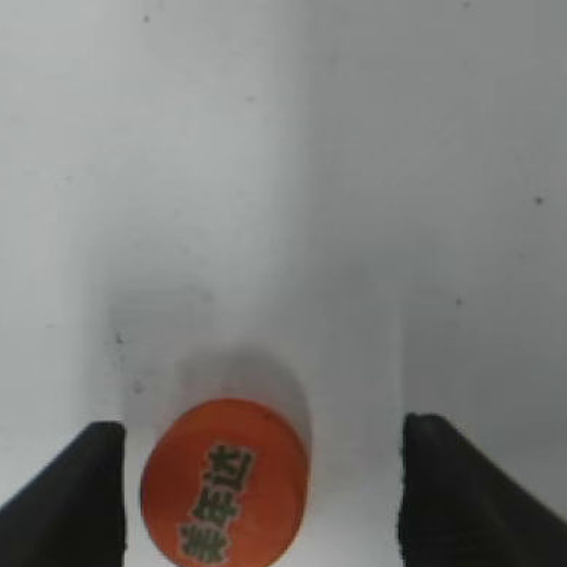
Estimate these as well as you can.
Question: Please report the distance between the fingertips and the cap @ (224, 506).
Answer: 0.8 centimetres

